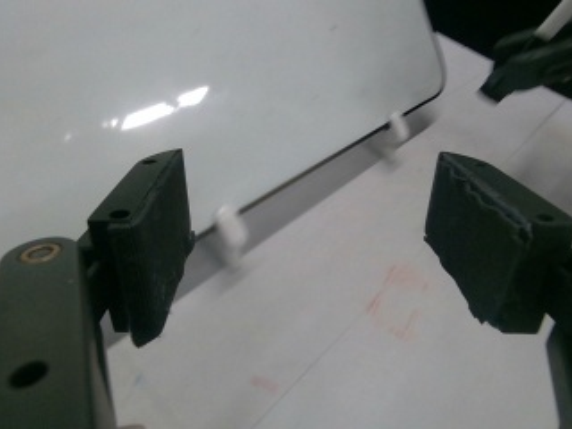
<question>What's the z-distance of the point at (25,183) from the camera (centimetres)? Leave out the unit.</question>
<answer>15.1</answer>
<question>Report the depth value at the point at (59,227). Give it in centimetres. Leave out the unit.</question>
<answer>15.6</answer>
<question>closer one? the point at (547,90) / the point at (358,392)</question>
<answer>point at (358,392)</answer>
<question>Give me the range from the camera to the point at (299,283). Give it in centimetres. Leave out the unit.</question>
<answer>22.3</answer>
